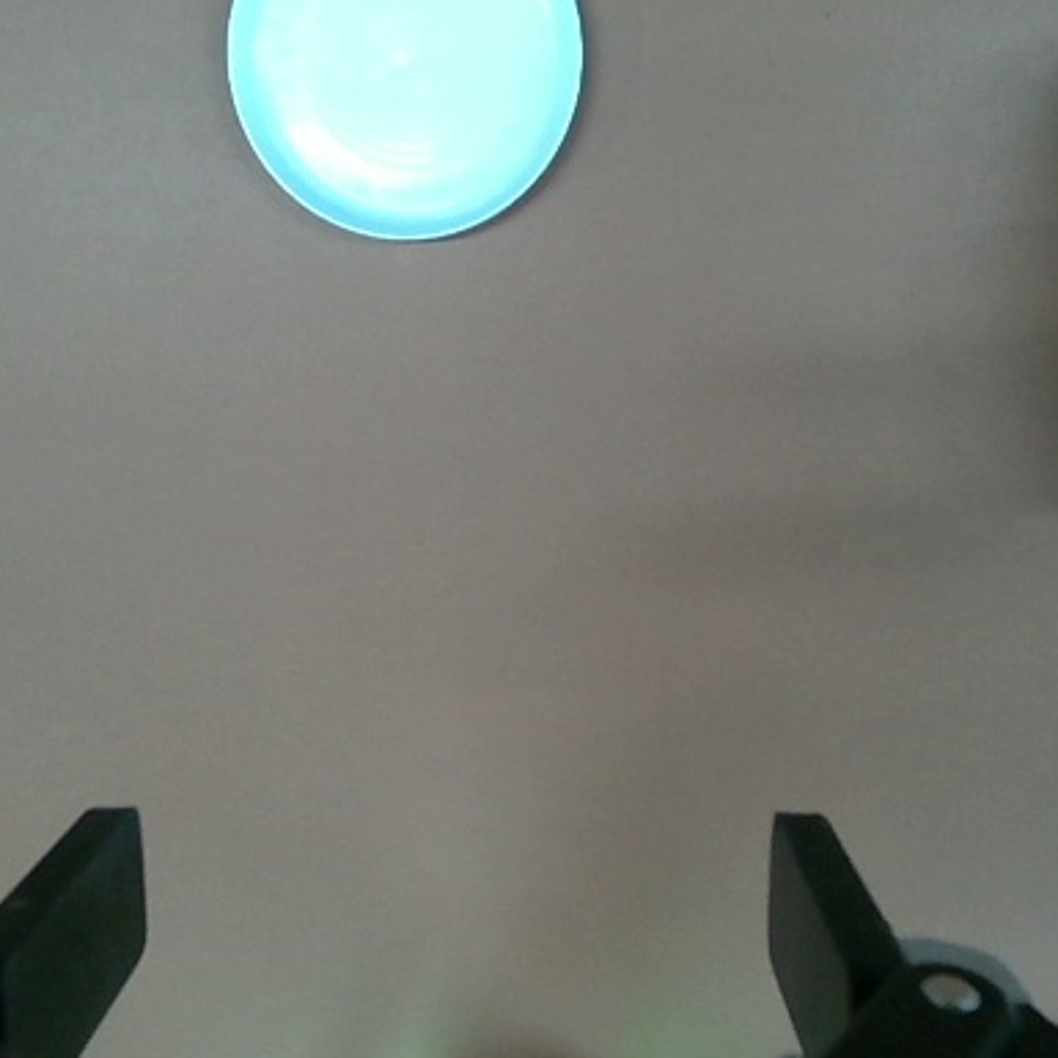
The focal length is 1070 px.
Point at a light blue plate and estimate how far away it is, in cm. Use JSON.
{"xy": [408, 17], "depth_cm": 55.3}
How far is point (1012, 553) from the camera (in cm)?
61.0
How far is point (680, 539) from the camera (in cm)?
61.5
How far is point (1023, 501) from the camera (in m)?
0.603
